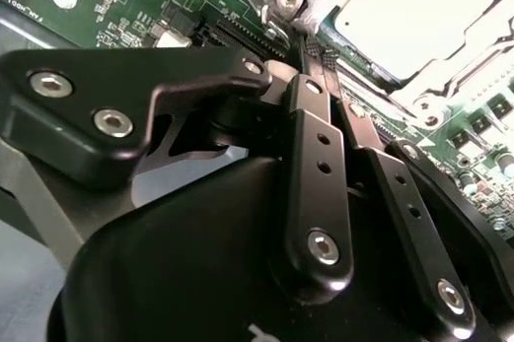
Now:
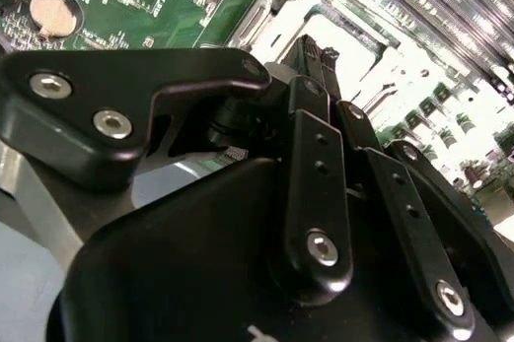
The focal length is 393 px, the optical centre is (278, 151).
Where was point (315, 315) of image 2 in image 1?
on the gripper
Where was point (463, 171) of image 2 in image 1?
out of view
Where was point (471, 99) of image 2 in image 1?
out of view
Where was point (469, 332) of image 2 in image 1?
on the gripper
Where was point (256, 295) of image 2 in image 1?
on the gripper
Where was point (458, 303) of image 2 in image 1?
on the gripper
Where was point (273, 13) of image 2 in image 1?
out of view
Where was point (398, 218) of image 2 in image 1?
on the gripper
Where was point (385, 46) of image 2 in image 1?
out of view
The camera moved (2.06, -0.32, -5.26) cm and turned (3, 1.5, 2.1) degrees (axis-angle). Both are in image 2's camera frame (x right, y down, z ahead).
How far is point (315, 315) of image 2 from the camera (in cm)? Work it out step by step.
Same point in image 1: it moves with the camera, so can't triangulate
Estimated depth ≈ 6.7 cm
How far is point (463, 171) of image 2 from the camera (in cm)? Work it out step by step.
Same point in image 1: out of view, so can't triangulate
Estimated depth ≈ 23.6 cm
